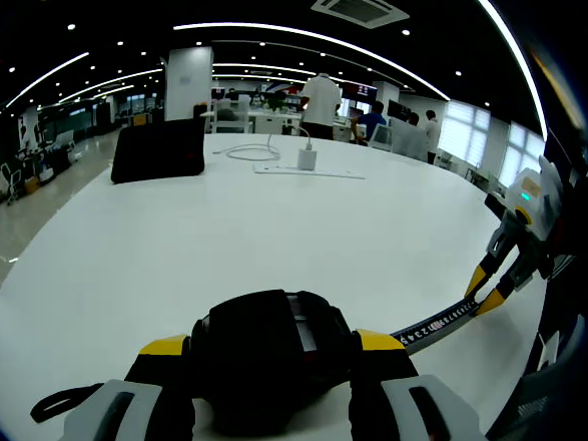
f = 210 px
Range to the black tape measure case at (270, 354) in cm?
~6.7 cm
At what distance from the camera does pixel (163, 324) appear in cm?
~13.8 cm
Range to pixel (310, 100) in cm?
~242.0 cm
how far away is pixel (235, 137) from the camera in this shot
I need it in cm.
~81.4 cm
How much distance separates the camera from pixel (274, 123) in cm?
~306.7 cm
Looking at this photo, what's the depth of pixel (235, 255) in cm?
~22.8 cm
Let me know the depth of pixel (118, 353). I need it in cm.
~10.0 cm
